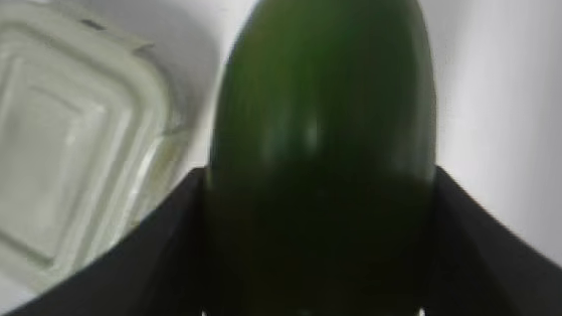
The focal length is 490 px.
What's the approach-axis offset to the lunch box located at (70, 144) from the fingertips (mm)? Roughly 107 mm.
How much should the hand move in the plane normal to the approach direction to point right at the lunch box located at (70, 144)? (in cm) The gripper should go 11.3 cm to the left and 4.5 cm down.
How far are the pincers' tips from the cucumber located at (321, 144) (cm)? Close to 3.9 cm.
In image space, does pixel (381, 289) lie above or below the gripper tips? In the photo, pixel (381, 289) is below the gripper tips.
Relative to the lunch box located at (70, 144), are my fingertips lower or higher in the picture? The fingertips are lower in the picture.
